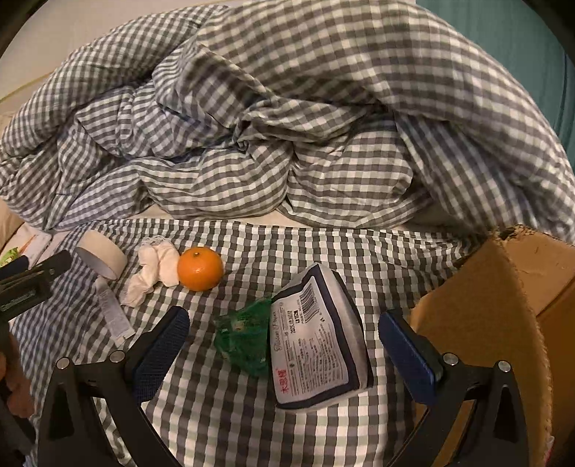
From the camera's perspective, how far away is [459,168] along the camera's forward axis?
192 millimetres

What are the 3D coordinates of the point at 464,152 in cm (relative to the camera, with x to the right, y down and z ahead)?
(19.2, -9.0, 18.0)

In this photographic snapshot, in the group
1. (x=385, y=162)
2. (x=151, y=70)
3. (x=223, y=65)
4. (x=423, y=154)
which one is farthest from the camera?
(x=151, y=70)

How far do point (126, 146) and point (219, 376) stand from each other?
1.240ft

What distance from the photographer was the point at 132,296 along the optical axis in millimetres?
204

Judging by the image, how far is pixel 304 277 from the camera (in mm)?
210

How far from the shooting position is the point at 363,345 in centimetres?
14.7

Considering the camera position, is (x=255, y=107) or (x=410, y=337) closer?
(x=410, y=337)

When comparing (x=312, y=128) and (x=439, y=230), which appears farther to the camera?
(x=439, y=230)

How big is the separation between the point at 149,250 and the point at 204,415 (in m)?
0.196

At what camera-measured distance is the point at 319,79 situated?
0.672ft

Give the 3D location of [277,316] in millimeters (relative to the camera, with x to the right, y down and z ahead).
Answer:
(-9, 77, 204)

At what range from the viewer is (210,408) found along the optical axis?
0.499ft

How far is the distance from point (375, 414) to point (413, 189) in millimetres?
276

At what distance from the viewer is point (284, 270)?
27.3cm

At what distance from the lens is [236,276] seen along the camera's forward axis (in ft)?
0.883

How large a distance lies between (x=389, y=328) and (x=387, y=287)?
0.579 feet

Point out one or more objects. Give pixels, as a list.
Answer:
- cardboard box (506, 327)
